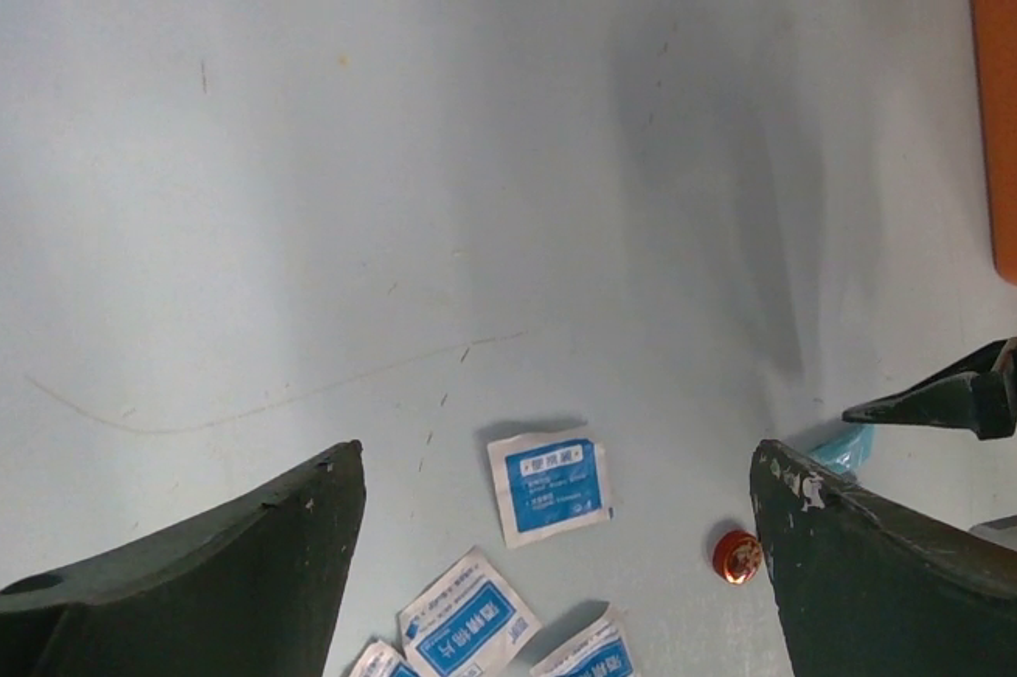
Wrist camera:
- Would a 25 mm slot accommodate the white-and-blue pack at <550, 466> widthwise? Write 1 for yes and 0 for no.
= 0
- Estimate depth: the packet at <592, 676>. In millimetres, please. Digits only.
= 301
- I'd like the distance from the camera to the white-and-blue pack at <550, 466>. In millimetres, please. Digits only.
= 279
- distance the packet at <592, 676> and the white-and-blue pack at <550, 466>
In millimetres, please. Digits only.
= 102
